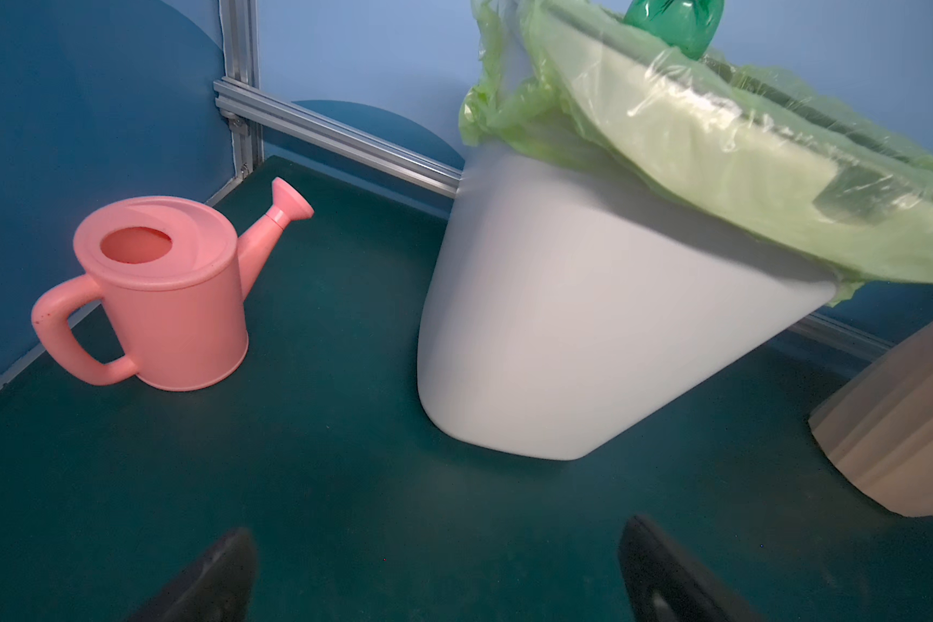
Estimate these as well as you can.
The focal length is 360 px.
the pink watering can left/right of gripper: Left.
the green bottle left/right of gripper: Right.
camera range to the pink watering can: 241 millimeters.
